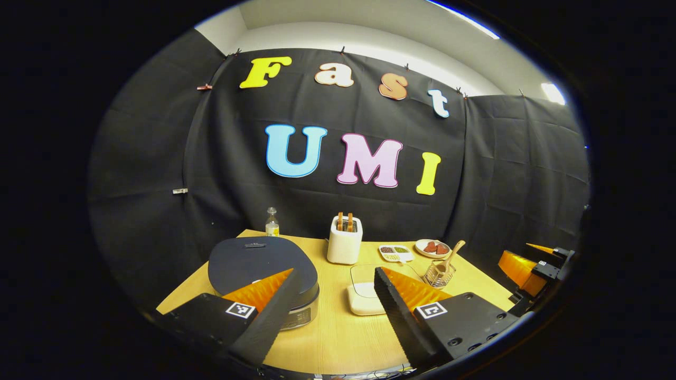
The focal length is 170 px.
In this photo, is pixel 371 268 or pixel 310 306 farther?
pixel 371 268

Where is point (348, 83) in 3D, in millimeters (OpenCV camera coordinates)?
(64, -729, 797)

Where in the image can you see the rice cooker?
(262, 274)

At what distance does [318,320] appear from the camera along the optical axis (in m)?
0.311

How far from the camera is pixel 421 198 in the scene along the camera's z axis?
3.033ft

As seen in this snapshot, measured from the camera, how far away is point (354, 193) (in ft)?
2.954

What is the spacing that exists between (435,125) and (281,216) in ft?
3.708

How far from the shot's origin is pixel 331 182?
0.883m

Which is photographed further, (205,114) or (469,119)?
(469,119)

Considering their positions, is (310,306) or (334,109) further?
(334,109)

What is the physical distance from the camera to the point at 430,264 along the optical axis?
0.626 metres

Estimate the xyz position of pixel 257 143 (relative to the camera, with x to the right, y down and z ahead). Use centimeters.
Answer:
(-43.3, -30.5, 80.7)

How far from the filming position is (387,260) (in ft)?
2.171

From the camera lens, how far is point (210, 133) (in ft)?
2.421

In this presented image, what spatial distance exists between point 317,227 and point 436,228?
76.9cm

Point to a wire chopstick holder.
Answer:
(439, 273)

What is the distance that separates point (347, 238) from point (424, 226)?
62.6 cm

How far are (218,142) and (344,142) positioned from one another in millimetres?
724

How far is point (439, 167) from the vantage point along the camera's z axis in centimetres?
90.5
